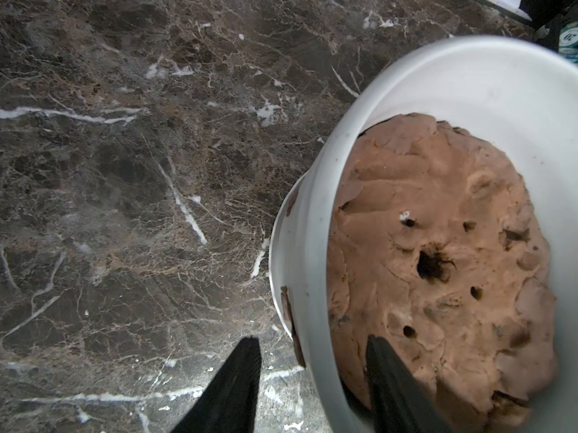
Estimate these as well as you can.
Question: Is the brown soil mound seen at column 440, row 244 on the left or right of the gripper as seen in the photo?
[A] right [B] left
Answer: A

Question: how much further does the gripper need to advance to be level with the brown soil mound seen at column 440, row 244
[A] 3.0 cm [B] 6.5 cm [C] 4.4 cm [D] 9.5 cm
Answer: B

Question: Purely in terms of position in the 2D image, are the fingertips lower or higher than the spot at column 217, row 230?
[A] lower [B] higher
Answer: A

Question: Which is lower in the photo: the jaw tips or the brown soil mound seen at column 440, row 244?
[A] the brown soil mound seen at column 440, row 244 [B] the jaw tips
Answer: B

